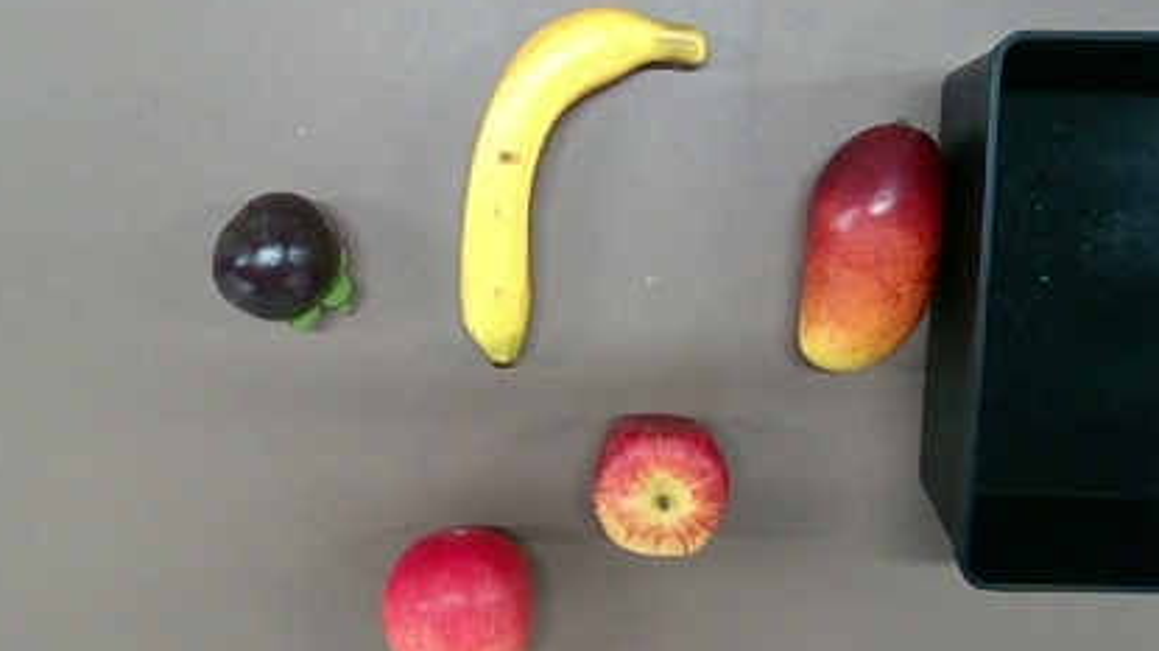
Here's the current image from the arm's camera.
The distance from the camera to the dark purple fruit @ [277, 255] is 0.51 metres.
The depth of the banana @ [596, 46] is 0.51 metres.
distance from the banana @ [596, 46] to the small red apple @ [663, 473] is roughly 0.20 metres
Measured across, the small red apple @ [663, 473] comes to 0.06 metres.
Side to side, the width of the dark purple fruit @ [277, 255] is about 0.06 metres.
